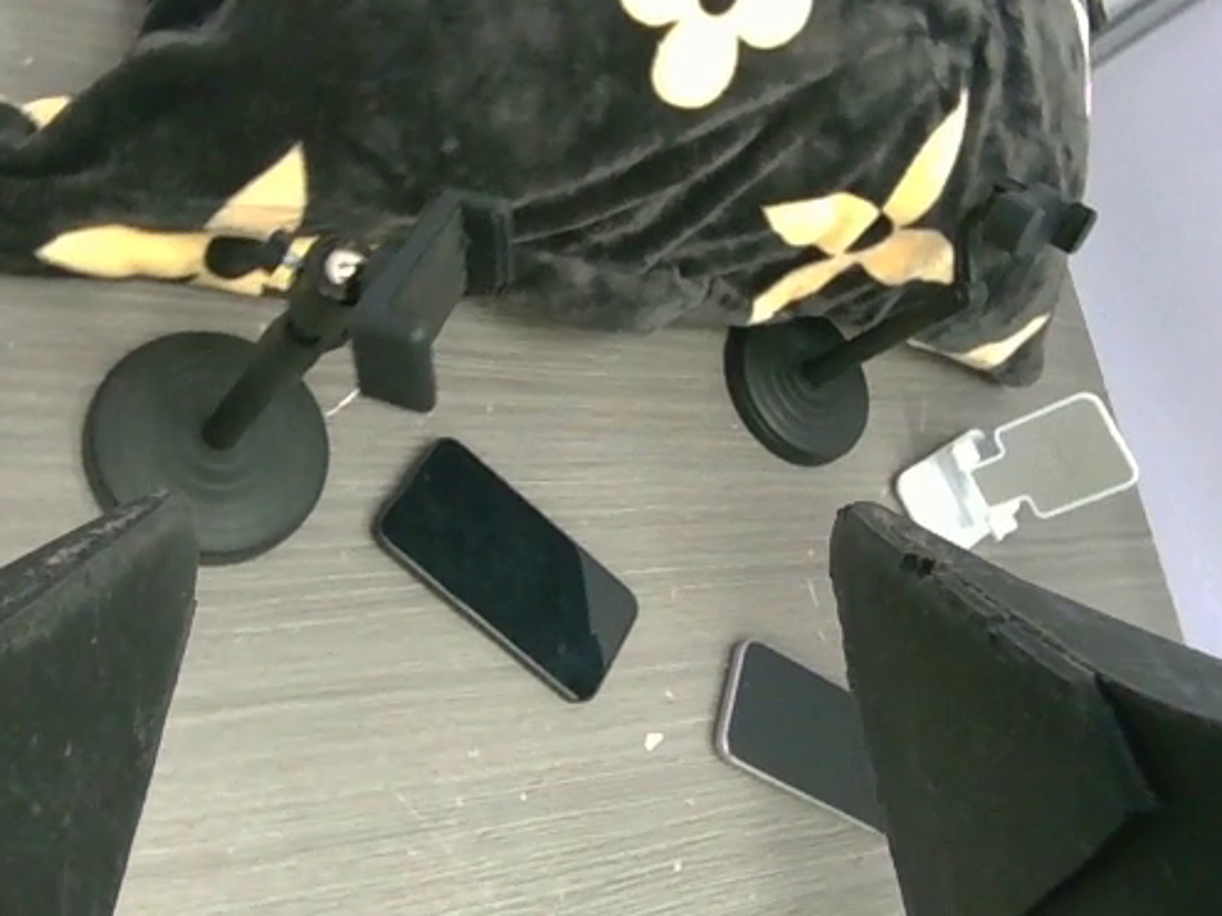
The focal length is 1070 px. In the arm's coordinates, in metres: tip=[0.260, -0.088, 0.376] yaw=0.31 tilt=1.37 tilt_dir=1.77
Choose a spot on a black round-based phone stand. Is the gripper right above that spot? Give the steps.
Black round-based phone stand: at (248, 482)
Where the gripper would land: (96, 781)
Error right in the image ≈ 0.041 m
Error up in the image ≈ 0.131 m
Image right, in the arm's axes = (cos(yaw), sin(yaw)) = (cos(0.31), sin(0.31)) = (0.952, 0.305)
Image up, in the arm's axes = (-sin(yaw), cos(yaw)) = (-0.305, 0.952)
Move = error right × image right + error up × image up = 0.041 × (0.952, 0.305) + 0.131 × (-0.305, 0.952) = (-0.001, 0.137) m
Target = tip + move = (0.260, -0.088) + (-0.001, 0.137) = (0.259, 0.049) m
Distance to move = √((-0.001)² + 0.137²) = 0.137 m
Lined up (within 0.02 m)? 0.137 ≥ 0.02, so no
